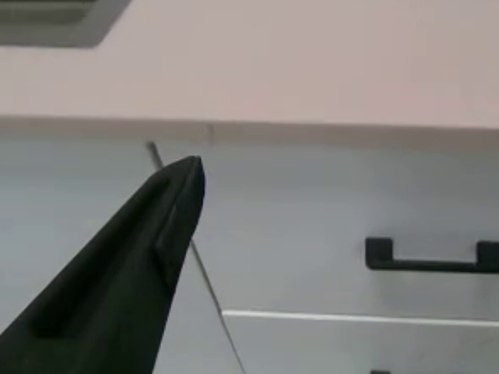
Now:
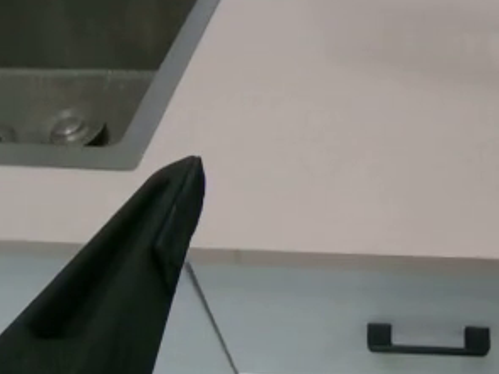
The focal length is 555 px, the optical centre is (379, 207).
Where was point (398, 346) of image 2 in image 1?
[401, 261]
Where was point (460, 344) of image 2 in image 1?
[472, 259]
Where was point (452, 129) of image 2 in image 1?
[462, 9]
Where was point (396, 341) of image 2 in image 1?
[398, 256]
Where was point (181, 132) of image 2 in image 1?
[152, 16]
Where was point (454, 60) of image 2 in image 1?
out of view
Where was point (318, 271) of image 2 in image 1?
[308, 152]
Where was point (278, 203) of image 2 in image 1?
[260, 76]
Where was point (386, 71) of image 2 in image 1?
out of view
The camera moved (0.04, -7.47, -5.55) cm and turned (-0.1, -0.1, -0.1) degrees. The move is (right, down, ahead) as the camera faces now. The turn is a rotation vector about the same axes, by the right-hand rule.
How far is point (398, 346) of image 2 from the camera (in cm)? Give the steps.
Match in image 1: (401, 261)
Lens distortion: small
With the camera's turn undone = (401, 261) rotated by (0.1, 0.1, 0.1) degrees = (402, 260)
Shift in y = 260 - 346 = -86 px
Pixels from centre = 260 - 207 = 53 px
Depth = (focal length × move down - pixels from centre × move ahead) / shift = (555 × (-7.47) - 53 × (-5.55)) / (-86) = (-4145.85 - (-294.15)) / (-86) = -3851.7 / (-86) = 44.8 cm
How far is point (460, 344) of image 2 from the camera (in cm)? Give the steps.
Match in image 1: (472, 259)
Lens distortion: small
With the camera's turn undone = (472, 259) rotated by (0.1, 0.1, 0.1) degrees = (473, 258)
Shift in y = 258 - 344 = -86 px
Pixels from centre = 258 - 207 = 51 px
Depth = (focal length × move down - pixels from centre × move ahead) / shift = (555 × (-7.47) - 51 × (-5.55)) / (-86) = (-4145.85 - (-283.05)) / (-86) = -3862.8 / (-86) = 44.9 cm
